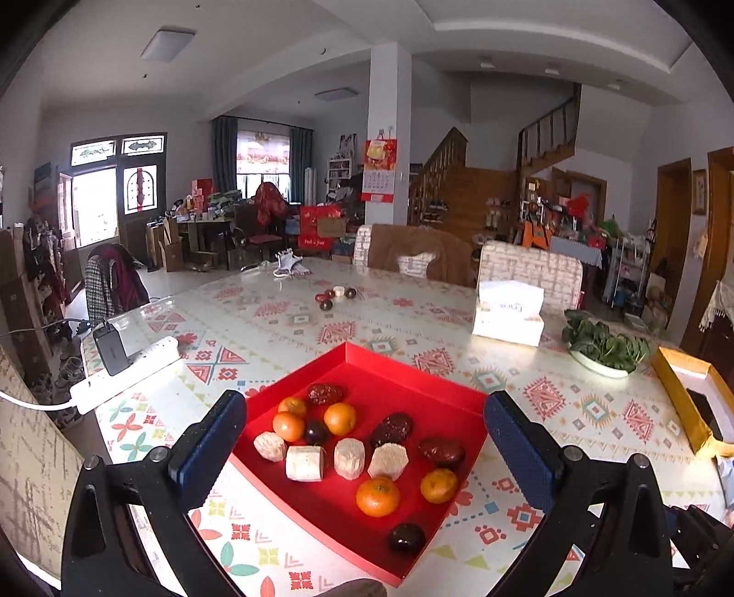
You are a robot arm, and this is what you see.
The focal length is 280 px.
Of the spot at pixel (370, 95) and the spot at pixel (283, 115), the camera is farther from the spot at pixel (283, 115).
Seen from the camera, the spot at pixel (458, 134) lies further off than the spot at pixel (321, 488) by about 3.96 m.
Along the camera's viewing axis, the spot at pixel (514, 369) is 0.40 m out.
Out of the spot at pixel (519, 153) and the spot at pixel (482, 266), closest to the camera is the spot at pixel (482, 266).
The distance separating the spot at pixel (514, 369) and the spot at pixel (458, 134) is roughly 5.18 m.
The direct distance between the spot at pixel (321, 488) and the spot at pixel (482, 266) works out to 0.92 m.
